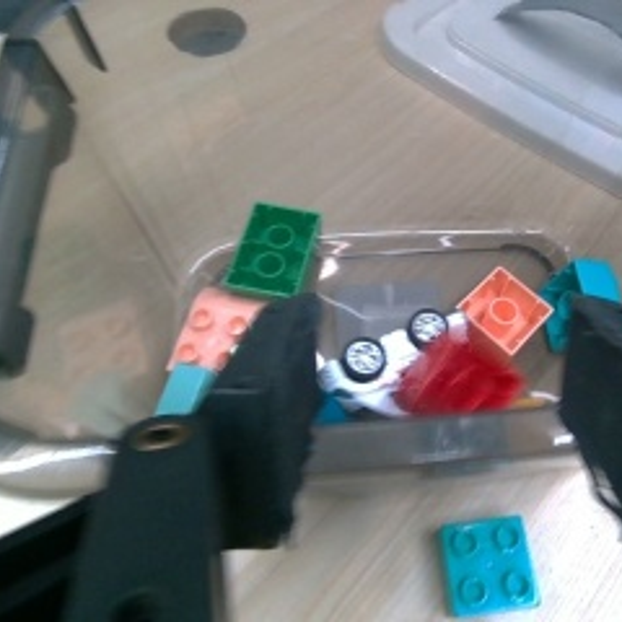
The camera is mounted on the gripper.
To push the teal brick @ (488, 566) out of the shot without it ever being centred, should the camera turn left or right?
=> Left
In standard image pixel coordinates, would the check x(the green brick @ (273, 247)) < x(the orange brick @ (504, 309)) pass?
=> Yes
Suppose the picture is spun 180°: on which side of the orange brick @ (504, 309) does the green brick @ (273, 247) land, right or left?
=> Right
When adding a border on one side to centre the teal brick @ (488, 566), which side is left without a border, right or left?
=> Left
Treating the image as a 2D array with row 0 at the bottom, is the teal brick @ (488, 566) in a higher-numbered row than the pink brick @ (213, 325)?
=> No
